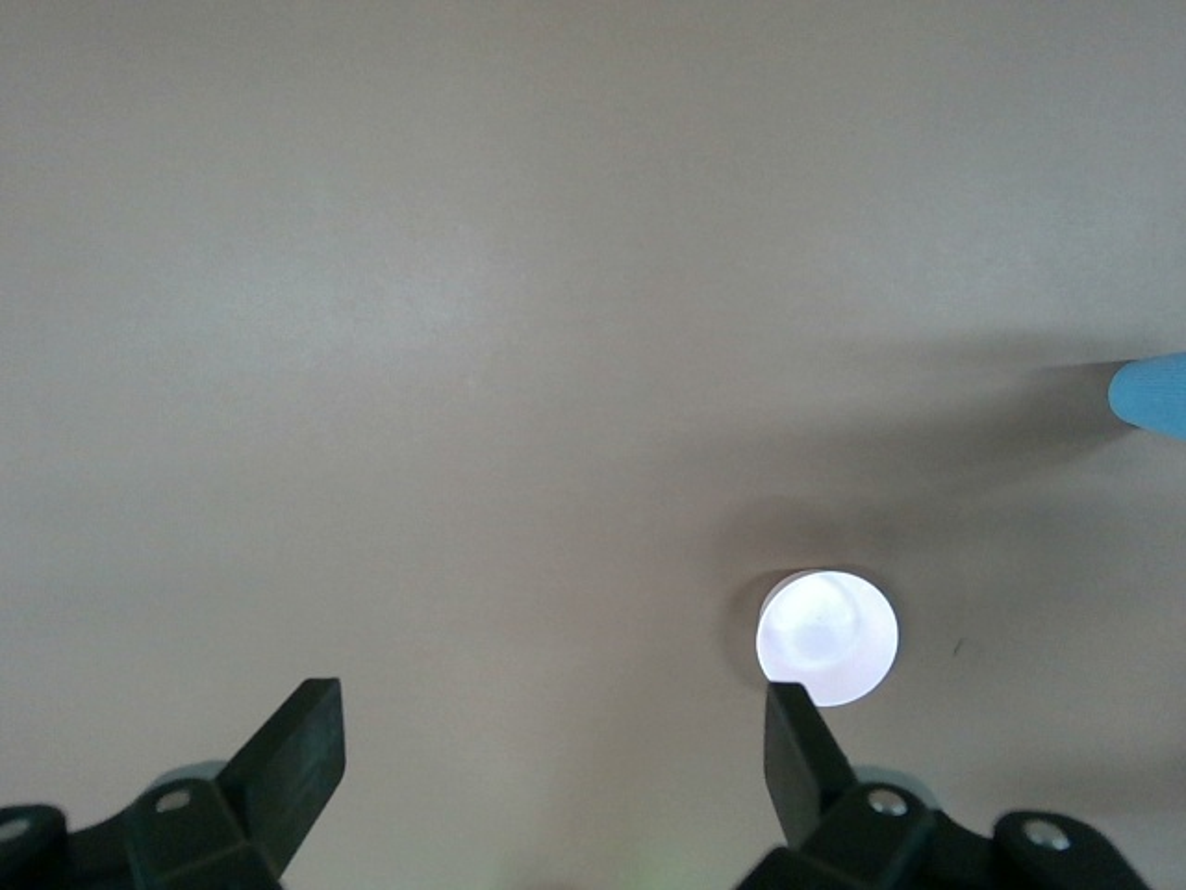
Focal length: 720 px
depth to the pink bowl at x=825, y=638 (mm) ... 634
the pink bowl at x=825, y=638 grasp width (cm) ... 12
